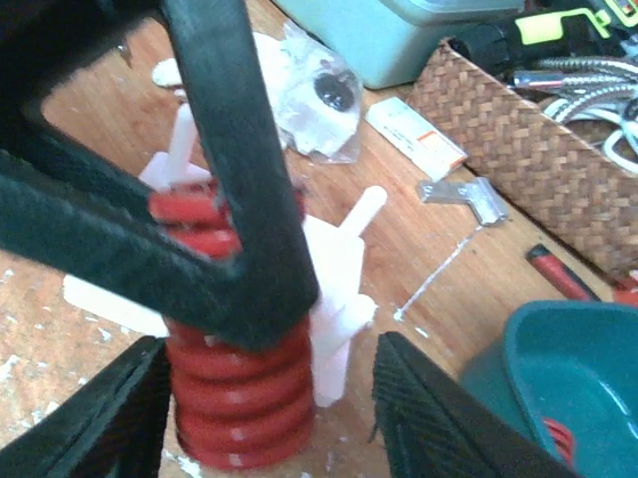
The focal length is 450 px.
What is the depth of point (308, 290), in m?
0.07
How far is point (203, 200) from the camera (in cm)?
7.0
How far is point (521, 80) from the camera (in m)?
0.41
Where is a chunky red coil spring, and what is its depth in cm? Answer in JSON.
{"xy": [243, 400], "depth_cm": 7.8}
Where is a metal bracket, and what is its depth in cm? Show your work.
Pixel: (476, 193)
Edges: (435, 182), (507, 210)
Span in the image = sqrt((507 - 435)^2 + (210 - 182)^2) = 77 px
Real span: about 6.6 cm
Depth = focal length * real span / span in the image = 450 * 6.6 / 77 = 38.6 cm
